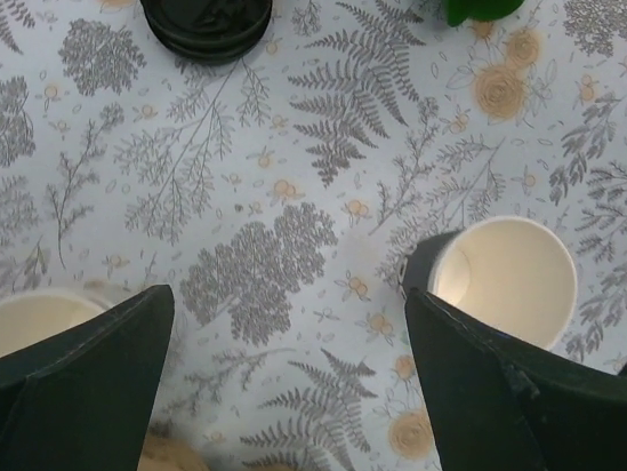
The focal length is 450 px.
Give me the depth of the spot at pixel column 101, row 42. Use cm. The spot at pixel column 101, row 42 has a depth from the camera of 33.3 cm.
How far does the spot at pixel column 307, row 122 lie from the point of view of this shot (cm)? From where the picture was taken, the spot at pixel column 307, row 122 is about 35.4 cm away.
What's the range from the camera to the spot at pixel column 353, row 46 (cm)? Seen from the camera, the spot at pixel column 353, row 46 lies at a depth of 35.9 cm.
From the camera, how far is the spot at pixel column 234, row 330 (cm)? From the viewpoint of this photo, the spot at pixel column 234, row 330 is 34.8 cm away.
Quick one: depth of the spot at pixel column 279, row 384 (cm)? From where the picture was taken, the spot at pixel column 279, row 384 is about 35.3 cm away.
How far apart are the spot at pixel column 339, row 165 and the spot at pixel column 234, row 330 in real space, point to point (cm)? The spot at pixel column 234, row 330 lies at a distance from the spot at pixel column 339, row 165 of about 15.5 cm.
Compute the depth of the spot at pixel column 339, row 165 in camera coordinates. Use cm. Looking through the camera, the spot at pixel column 339, row 165 is about 35.8 cm away.
